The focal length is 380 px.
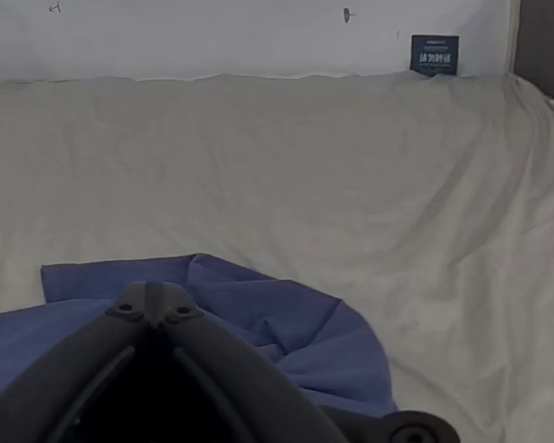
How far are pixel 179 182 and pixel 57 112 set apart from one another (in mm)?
493

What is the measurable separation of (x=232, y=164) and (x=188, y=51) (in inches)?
25.89

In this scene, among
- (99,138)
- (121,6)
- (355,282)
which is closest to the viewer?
(355,282)

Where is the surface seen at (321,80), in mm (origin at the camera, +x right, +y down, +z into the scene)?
(137, -383, 1026)

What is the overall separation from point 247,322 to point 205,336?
0.316m

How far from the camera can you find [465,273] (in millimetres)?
450

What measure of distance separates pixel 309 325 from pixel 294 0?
988 mm

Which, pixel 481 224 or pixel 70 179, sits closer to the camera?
pixel 481 224

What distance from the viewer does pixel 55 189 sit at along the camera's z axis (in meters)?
0.555

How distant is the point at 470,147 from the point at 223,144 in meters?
0.485

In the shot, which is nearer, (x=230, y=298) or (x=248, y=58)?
(x=230, y=298)

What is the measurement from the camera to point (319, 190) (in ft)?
1.947

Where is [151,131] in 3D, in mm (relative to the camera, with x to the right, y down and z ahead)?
(-258, -185, 741)

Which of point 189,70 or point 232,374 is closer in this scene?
point 232,374

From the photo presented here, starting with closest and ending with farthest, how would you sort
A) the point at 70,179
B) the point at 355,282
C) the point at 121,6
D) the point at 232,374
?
the point at 232,374 < the point at 355,282 < the point at 70,179 < the point at 121,6

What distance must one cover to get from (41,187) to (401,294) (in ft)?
1.868

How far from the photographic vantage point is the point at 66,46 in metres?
1.064

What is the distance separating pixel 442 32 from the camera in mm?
1088

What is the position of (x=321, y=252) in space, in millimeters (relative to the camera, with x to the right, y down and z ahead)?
(56, 40, 488)

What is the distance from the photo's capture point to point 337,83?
39.89 inches

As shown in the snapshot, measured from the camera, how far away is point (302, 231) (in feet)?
1.695

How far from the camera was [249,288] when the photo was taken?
0.419m

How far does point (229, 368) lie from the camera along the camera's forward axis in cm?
7.7
